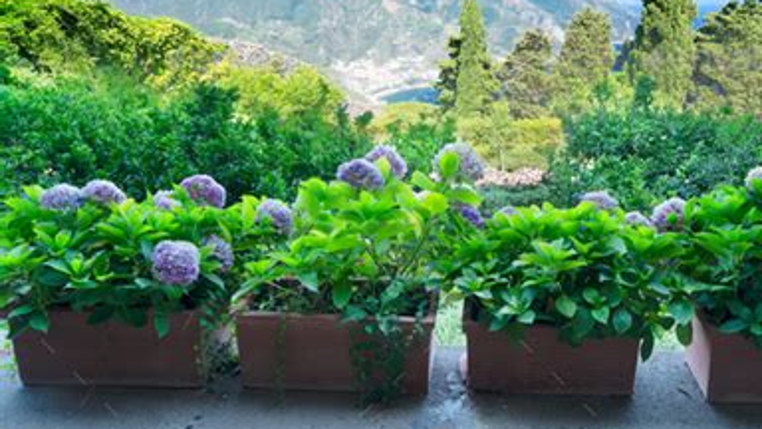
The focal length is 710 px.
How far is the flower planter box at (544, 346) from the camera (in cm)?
119.9
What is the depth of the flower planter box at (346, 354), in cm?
119.6
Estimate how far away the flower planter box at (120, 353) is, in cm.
120.8
